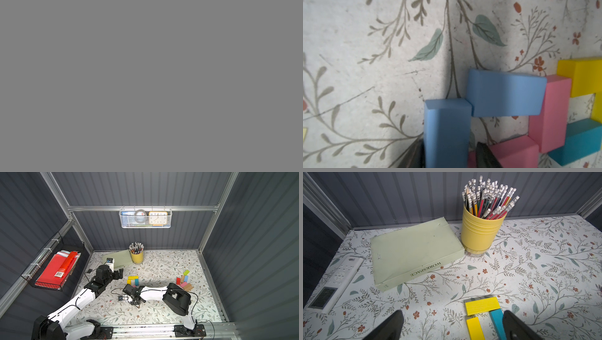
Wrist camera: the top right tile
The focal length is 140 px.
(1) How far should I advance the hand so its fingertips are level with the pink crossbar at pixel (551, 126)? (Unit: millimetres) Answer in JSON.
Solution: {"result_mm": 24}
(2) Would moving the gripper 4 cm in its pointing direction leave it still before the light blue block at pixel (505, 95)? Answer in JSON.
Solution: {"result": false}
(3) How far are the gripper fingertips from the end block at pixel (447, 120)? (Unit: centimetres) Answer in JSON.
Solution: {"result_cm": 2.8}
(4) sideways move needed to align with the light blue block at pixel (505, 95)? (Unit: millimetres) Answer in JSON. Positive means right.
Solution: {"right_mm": 37}
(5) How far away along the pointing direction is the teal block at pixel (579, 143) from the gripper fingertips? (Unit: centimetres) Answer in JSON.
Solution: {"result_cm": 3.1}
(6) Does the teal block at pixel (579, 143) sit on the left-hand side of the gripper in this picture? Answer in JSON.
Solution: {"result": false}
